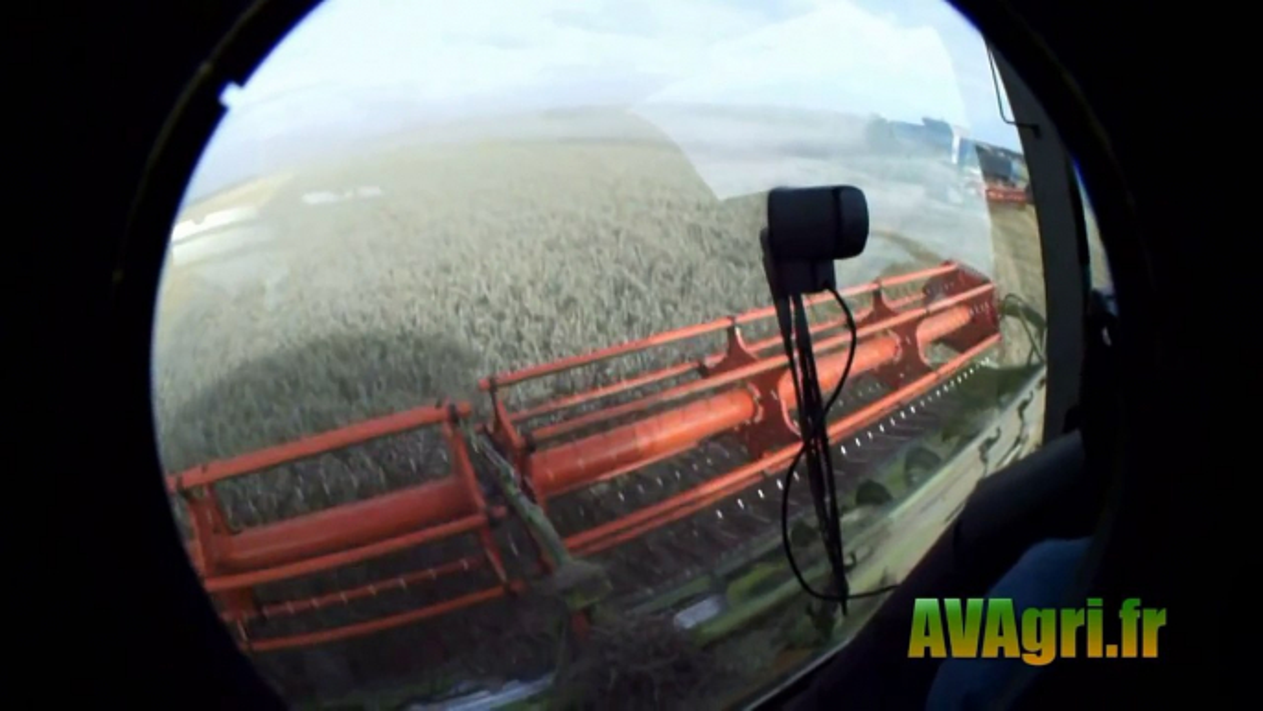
[INFO] measured depth of the black cable near (820, 441): 1.63 metres
[INFO] Euclidean distance the black cable near (820, 441) to the spot at (1000, 396): 0.21 metres
[INFO] point-to-point distance the spot at (667, 487)–the spot at (1157, 522): 0.71 metres
[INFO] sensor-to-spot at (334, 303) distance: 1.57 metres
[INFO] distance camera to the spot at (1000, 396): 1.67 metres
[INFO] the spot at (667, 487) distance from viewpoint: 1.68 metres
